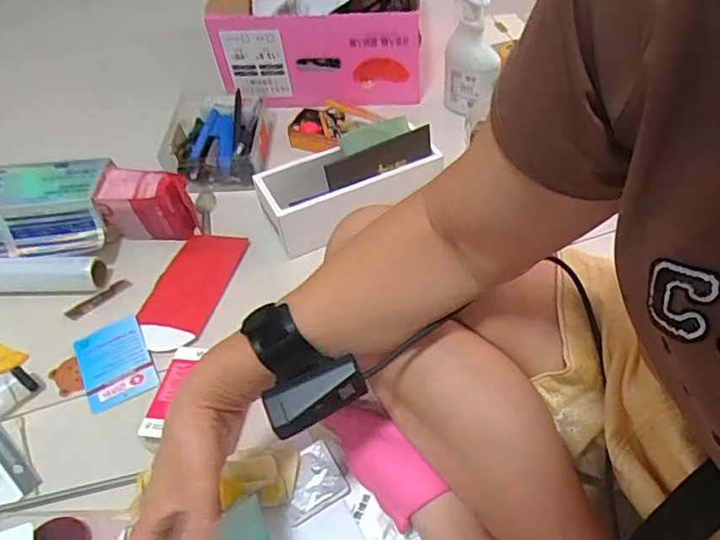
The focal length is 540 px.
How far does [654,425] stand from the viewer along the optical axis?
346 millimetres

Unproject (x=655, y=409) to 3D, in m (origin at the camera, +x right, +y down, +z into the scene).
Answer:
(0.202, 0.095, 0.345)

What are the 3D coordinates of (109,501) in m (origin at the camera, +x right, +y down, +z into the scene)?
(-0.236, 0.222, 0.533)

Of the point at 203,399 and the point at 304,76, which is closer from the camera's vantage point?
the point at 203,399

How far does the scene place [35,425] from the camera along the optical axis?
593 mm

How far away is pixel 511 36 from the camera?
986 millimetres

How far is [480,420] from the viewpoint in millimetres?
394

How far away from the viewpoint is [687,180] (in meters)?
0.197

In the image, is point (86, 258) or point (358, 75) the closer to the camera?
point (86, 258)

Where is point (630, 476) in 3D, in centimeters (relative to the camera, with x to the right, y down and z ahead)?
(19.5, 14.9, 36.4)

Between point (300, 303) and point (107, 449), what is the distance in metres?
0.322

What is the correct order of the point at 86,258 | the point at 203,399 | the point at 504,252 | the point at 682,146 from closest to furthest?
1. the point at 682,146
2. the point at 504,252
3. the point at 203,399
4. the point at 86,258

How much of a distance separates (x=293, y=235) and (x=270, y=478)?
0.313m

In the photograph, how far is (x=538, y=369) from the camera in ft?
1.407

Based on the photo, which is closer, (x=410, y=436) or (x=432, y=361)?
(x=432, y=361)

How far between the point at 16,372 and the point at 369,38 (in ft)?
2.136

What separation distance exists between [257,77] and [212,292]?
0.411 m

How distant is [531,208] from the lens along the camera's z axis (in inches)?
11.64

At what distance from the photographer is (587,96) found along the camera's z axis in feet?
0.708

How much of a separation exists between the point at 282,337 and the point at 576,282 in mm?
240

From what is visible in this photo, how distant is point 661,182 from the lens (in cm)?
20.3

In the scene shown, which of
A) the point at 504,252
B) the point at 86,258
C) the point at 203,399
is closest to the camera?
the point at 504,252

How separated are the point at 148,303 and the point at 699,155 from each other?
2.070 feet
